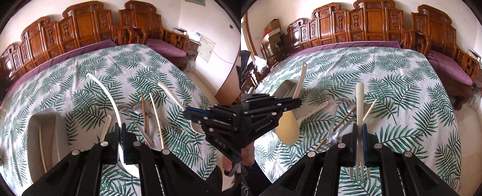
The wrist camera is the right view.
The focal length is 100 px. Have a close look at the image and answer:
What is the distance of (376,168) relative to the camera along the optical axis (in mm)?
151

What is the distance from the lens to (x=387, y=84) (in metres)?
0.31

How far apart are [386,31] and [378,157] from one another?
50.18 inches

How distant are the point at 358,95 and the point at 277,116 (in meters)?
0.12

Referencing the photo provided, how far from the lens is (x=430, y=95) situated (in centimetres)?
26.3

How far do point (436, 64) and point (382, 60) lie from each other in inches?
20.99

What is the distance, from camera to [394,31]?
93.0 cm

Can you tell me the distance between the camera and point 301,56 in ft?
2.26

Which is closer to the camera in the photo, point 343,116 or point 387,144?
point 387,144

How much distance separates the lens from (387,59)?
435 mm

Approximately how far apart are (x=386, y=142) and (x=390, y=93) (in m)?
0.15

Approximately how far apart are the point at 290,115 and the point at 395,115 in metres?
0.23

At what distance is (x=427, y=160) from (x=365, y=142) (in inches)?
7.08

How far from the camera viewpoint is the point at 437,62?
0.58 meters

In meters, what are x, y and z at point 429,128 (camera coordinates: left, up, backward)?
(-0.173, -0.075, -0.191)

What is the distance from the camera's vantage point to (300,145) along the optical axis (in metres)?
0.19

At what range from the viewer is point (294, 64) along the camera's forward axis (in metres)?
0.57

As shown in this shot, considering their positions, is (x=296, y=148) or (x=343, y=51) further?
(x=343, y=51)

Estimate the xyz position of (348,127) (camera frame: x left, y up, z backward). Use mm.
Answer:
(31, -69, -221)

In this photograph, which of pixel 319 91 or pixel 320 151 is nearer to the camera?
pixel 320 151

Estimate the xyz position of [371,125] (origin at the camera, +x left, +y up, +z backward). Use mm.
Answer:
(-23, -63, -220)

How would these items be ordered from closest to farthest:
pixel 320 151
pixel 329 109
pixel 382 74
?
1. pixel 320 151
2. pixel 329 109
3. pixel 382 74

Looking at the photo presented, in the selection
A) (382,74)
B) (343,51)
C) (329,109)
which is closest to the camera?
(329,109)
